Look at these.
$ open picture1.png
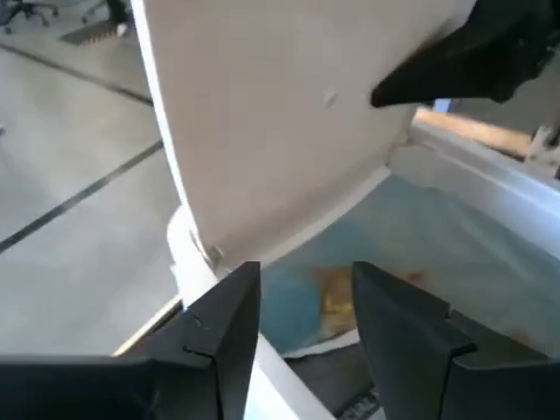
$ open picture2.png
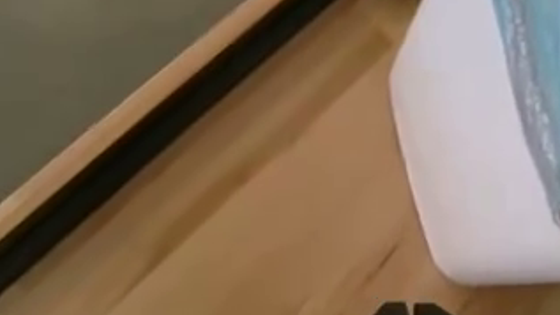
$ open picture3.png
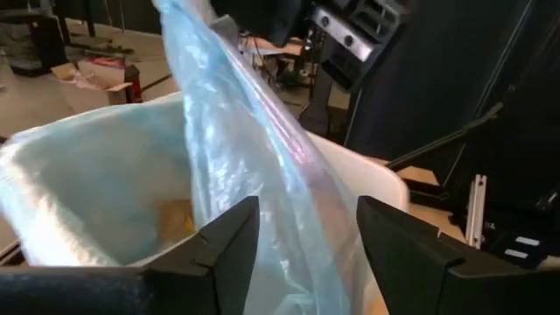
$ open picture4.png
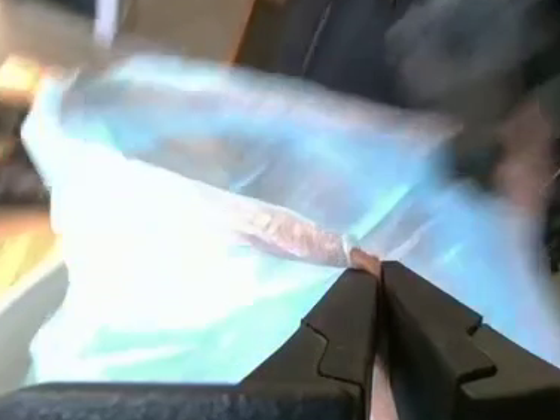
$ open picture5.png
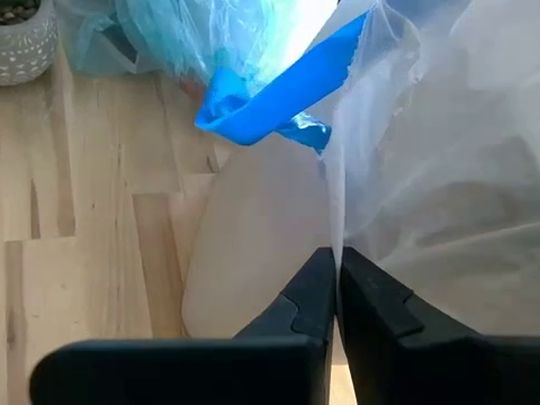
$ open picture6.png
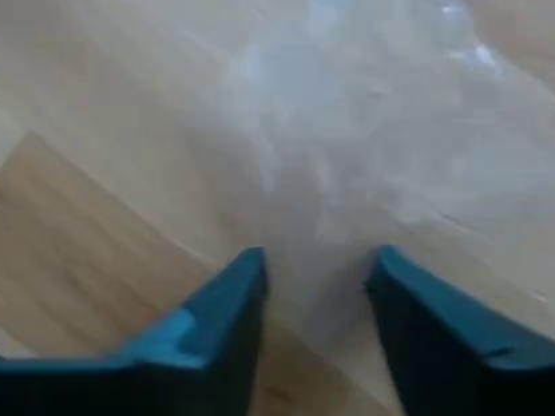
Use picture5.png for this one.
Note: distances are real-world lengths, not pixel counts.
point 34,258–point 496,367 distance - 1.0 feet
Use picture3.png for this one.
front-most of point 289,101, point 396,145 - point 396,145
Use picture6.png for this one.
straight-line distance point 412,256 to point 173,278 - 0.2 feet
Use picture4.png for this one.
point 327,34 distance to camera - 4.7 feet
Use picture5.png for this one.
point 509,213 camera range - 0.4 feet
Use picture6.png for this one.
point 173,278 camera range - 0.3 feet
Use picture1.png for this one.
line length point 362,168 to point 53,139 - 8.6 feet
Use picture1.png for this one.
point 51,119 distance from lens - 8.3 feet
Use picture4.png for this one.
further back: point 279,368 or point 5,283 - point 5,283
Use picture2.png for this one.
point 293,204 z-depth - 1.3 feet
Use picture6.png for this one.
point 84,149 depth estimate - 0.3 feet
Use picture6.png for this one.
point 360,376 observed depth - 0.3 feet
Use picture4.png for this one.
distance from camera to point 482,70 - 0.6 feet
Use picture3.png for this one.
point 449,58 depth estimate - 3.8 feet
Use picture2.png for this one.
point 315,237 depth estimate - 1.3 feet
